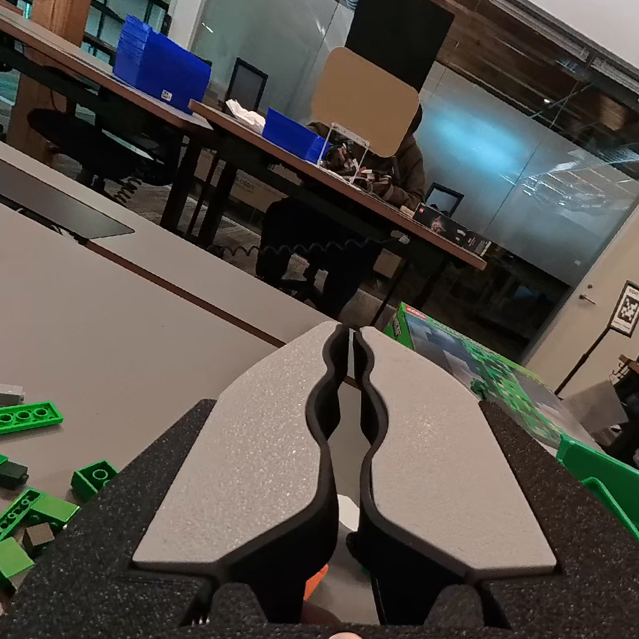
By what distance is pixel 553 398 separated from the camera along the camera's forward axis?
490 millimetres

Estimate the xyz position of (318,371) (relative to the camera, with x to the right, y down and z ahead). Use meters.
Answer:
(0.000, 0.013, 0.103)

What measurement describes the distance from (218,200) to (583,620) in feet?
7.074

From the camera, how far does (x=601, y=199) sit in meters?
3.501

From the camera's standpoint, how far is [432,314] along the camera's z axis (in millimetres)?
4096

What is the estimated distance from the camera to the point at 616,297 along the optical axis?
3.639 meters

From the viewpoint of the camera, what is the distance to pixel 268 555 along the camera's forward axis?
0.204ft

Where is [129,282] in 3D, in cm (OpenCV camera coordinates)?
(-18.2, -3.0, 44.0)

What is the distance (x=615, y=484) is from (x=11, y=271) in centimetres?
44.0

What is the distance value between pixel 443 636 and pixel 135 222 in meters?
0.627

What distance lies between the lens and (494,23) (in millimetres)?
3383

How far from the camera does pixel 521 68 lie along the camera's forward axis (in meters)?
3.412

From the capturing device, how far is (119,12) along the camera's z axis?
4145 mm

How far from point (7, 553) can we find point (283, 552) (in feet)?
0.536

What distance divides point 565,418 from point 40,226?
0.569 m

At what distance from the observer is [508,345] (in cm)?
404.8

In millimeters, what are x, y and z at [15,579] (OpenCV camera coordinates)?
(-112, 98, 160)
